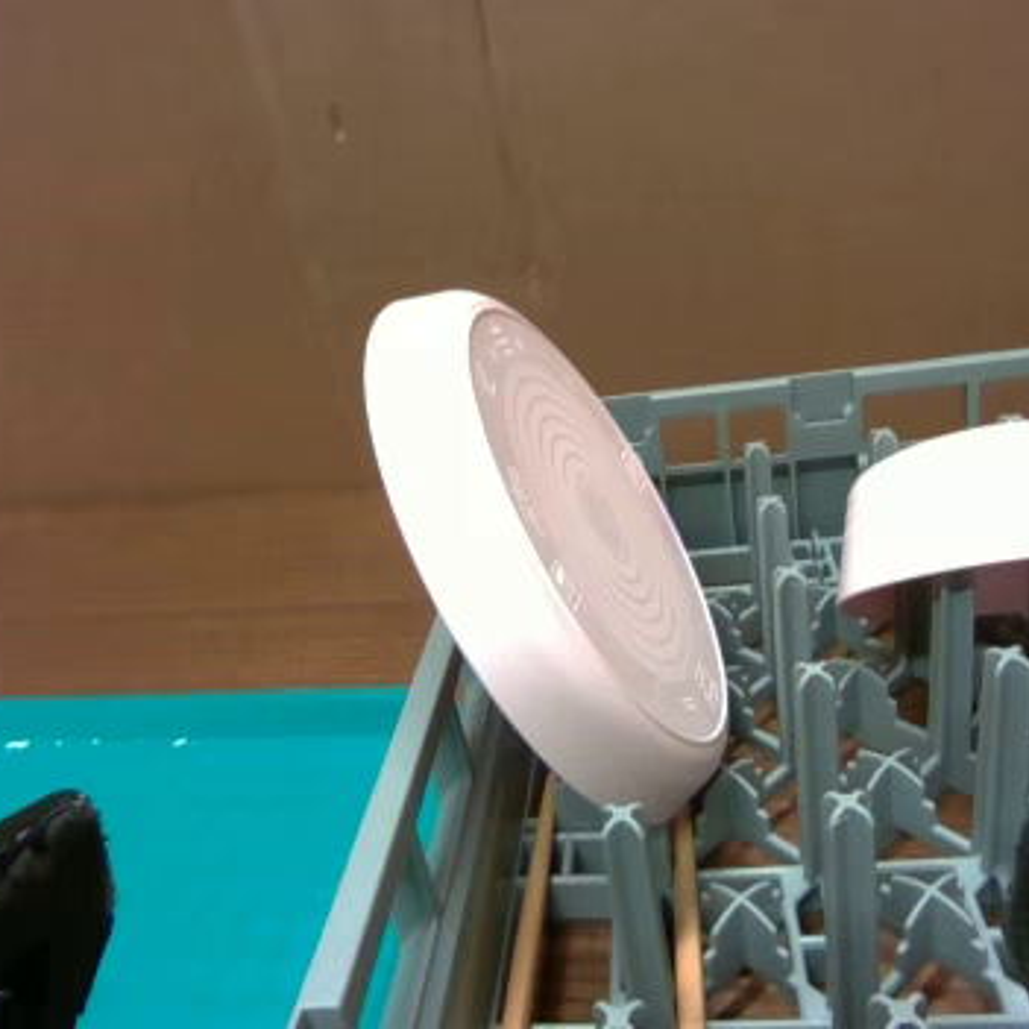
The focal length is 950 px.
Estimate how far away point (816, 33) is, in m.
0.512
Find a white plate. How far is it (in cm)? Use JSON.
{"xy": [549, 558], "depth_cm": 24.3}
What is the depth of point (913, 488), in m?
0.311
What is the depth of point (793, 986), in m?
0.263
